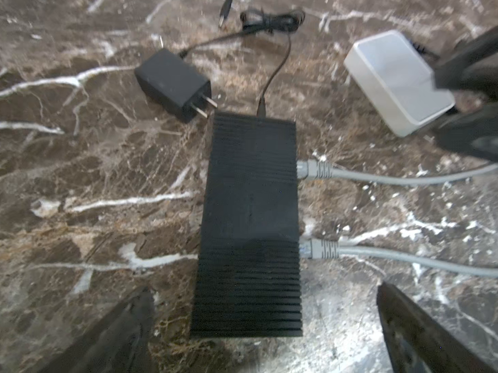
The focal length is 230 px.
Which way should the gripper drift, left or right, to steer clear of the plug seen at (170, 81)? right
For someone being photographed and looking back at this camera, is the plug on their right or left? right
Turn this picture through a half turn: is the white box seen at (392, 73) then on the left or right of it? left
